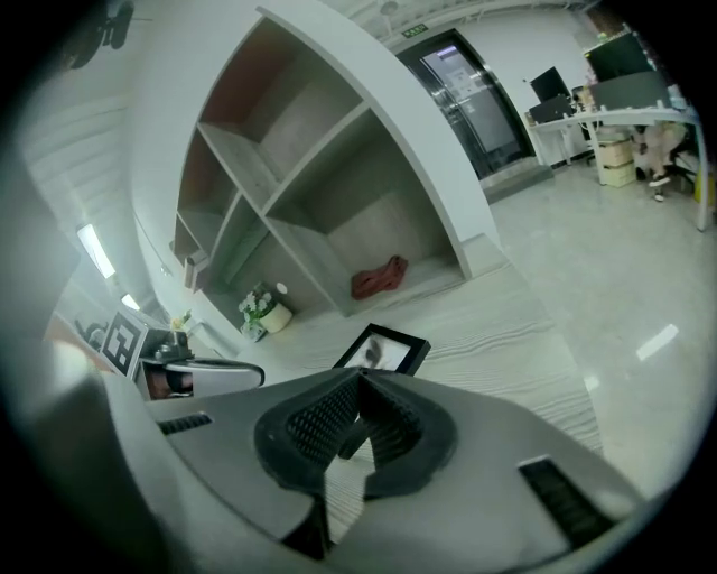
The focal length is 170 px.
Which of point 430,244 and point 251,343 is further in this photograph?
point 251,343

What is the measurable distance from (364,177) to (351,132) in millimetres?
126

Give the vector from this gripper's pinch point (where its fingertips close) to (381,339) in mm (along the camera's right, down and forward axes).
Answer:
(40, 30, 129)

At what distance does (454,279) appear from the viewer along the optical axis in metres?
0.254

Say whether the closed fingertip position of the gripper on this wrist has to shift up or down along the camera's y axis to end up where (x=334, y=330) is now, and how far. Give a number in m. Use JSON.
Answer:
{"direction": "down", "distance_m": 0.052}

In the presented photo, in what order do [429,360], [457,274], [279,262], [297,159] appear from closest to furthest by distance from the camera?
[429,360]
[457,274]
[297,159]
[279,262]

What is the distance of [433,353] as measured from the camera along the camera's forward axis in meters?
0.178

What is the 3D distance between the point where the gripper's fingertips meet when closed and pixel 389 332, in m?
0.140

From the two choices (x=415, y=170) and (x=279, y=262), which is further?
(x=279, y=262)

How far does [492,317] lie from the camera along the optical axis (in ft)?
0.529

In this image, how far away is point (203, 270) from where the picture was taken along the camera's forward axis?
45.7 centimetres

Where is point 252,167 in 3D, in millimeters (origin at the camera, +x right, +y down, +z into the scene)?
(-227, -245, 285)

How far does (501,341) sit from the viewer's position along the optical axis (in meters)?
0.135

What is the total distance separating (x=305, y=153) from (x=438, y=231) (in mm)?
339

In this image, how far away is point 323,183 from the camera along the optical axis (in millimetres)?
344

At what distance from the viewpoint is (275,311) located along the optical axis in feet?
1.933

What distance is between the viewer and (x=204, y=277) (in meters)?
0.501

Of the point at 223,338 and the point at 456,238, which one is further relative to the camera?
the point at 223,338

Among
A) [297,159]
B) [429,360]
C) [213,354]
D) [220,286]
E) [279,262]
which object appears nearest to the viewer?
[429,360]

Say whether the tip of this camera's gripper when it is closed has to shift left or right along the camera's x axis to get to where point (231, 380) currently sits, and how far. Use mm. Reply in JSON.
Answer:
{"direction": "left", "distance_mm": 122}

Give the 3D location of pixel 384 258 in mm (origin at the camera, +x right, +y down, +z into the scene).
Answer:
(64, -58, 406)

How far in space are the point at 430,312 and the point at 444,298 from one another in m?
0.030

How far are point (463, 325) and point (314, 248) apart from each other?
0.315 meters

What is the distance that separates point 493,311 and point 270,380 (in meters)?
0.450

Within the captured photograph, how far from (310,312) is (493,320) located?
50.5 centimetres

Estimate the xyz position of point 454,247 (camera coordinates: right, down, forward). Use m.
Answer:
(0.136, -0.050, 0.219)

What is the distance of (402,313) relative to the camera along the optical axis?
10.64 inches
